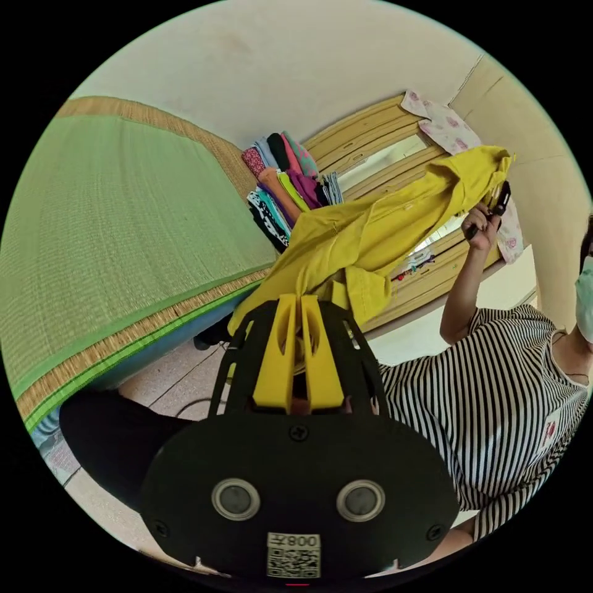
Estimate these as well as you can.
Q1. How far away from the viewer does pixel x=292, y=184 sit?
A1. Approx. 68.4 cm.

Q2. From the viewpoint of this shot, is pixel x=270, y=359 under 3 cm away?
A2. Nope.

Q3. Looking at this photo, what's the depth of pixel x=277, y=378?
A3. Approx. 7.0 cm.

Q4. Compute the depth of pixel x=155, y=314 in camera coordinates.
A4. Approx. 23.3 cm.

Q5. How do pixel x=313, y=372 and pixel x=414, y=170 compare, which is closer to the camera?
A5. Pixel x=313, y=372.

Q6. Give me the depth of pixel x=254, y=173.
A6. Approx. 102.6 cm.

